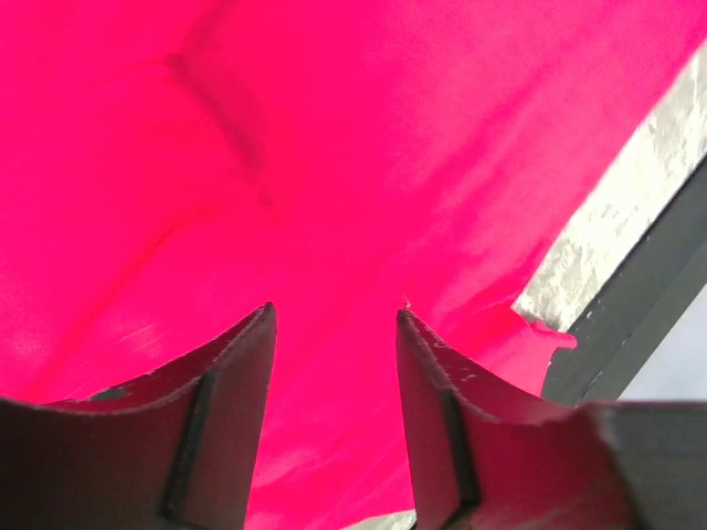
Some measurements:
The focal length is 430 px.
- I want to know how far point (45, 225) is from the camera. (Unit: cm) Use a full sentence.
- In this image, the depth of point (45, 225) is roughly 17.2 cm.
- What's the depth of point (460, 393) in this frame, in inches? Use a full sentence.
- The z-distance from the camera to point (460, 393) is 3.1 in.
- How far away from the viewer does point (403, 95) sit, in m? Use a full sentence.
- Point (403, 95) sits 0.219 m from the camera.
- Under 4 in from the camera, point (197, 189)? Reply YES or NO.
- NO
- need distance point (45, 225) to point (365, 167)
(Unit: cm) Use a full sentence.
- The distance from point (45, 225) to point (365, 167) is 14.4 cm.
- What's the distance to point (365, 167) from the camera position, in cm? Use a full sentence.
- From where the picture was taken, point (365, 167) is about 22.3 cm away.
